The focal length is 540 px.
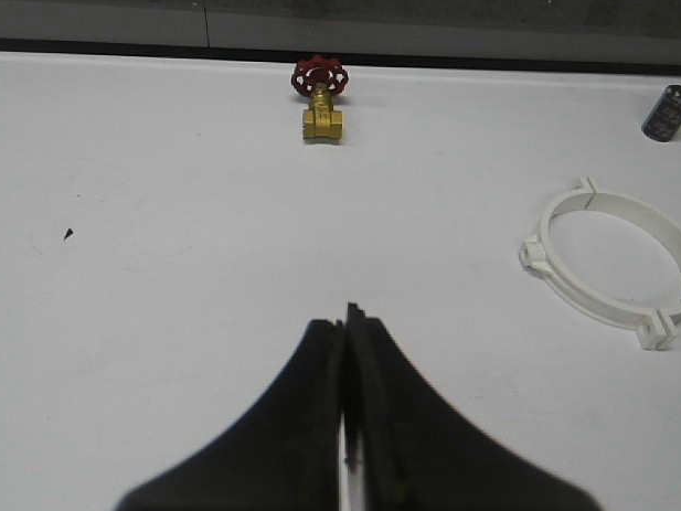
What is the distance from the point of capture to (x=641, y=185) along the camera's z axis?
1.583 feet

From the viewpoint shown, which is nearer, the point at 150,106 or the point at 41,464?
the point at 41,464

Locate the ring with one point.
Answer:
(614, 264)

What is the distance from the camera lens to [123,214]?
0.408 metres

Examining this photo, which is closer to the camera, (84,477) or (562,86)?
(84,477)

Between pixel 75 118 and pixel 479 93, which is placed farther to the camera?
pixel 479 93

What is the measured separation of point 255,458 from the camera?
6.9 cm

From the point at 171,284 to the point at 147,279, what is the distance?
17 millimetres

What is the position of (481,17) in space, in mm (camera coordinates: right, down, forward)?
(139, -235, 527)

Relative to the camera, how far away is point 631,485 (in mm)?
318

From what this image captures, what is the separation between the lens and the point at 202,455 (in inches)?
2.72

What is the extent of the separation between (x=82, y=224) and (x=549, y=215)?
0.353 m

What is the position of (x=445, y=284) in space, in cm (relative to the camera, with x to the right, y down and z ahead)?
(7.6, 2.1, 39.6)

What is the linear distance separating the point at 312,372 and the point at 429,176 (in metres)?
0.389

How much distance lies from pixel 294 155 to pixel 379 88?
133 mm

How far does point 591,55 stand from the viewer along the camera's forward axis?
1.901ft

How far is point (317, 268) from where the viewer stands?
15.49 inches

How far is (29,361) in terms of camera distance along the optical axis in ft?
1.088
